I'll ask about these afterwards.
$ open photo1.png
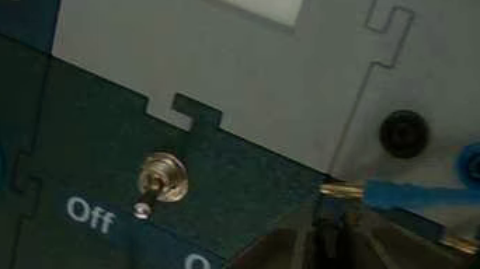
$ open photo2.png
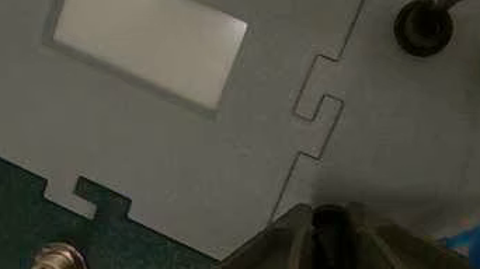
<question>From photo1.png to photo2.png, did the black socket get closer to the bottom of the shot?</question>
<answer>No</answer>
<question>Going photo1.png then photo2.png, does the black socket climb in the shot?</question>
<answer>Yes</answer>
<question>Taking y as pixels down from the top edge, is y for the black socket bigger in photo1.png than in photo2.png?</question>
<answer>Yes</answer>
